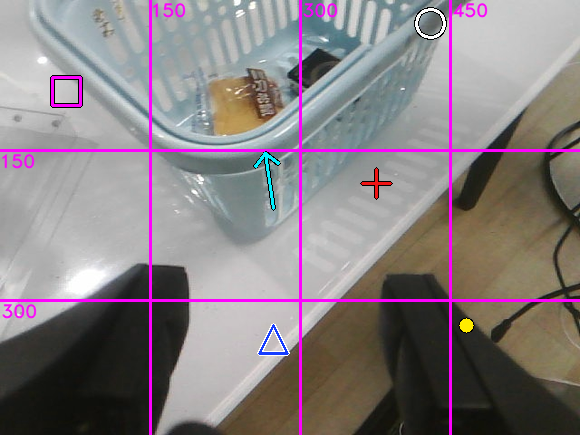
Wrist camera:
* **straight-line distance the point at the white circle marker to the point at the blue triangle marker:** 26.9 cm
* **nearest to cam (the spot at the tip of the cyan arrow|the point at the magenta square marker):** the spot at the tip of the cyan arrow
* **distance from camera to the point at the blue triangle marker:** 37.5 cm
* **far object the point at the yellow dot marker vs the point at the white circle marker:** the point at the white circle marker
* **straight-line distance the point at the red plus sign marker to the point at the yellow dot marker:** 36.1 cm
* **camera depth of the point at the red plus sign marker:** 44.4 cm
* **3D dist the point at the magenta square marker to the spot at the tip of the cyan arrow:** 38.2 cm
